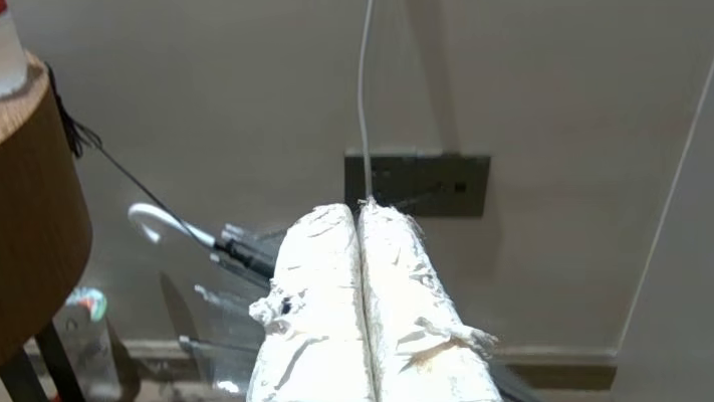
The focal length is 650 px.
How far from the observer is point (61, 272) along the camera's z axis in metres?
0.517

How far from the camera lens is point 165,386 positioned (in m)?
1.004

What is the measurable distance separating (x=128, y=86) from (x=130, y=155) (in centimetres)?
9.2

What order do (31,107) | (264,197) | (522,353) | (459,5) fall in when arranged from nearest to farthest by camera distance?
(31,107)
(459,5)
(264,197)
(522,353)

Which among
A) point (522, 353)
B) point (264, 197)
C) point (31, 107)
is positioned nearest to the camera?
point (31, 107)

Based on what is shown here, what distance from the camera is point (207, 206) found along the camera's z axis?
836 mm

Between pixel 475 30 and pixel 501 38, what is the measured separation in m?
0.029

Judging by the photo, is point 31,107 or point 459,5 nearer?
point 31,107

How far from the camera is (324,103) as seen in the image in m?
0.753

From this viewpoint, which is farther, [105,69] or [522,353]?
[522,353]

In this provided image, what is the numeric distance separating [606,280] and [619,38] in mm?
338

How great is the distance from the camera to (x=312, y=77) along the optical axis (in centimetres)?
73.6

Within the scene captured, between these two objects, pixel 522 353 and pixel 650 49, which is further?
pixel 522 353

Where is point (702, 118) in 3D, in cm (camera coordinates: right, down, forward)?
(36.9, -8.6, 73.8)

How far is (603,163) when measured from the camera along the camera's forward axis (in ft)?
2.600

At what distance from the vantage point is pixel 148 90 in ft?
2.451

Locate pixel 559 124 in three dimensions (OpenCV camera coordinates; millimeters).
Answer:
(227, -84, 764)

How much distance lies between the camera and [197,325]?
0.972 metres

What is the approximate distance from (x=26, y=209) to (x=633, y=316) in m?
0.784

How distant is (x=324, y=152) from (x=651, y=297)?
0.460 meters

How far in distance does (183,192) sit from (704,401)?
2.126ft

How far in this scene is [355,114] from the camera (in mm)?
761

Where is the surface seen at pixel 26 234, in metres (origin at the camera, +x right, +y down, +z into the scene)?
(-0.250, 0.025, 0.469)
